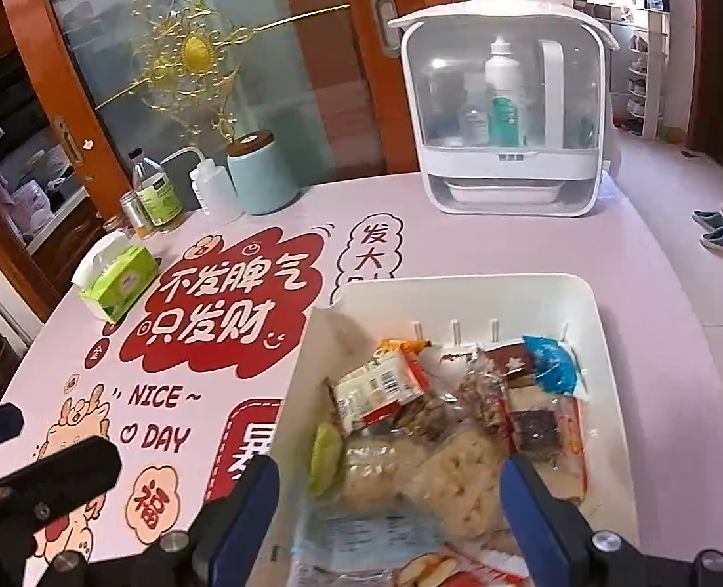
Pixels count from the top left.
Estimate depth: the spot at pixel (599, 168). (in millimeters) Approx. 445 millimeters.
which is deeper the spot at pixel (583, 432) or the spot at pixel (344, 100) The spot at pixel (344, 100).
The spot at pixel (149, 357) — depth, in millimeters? Approx. 507 millimeters.
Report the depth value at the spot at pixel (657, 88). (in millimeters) Approx. 2043 millimeters.
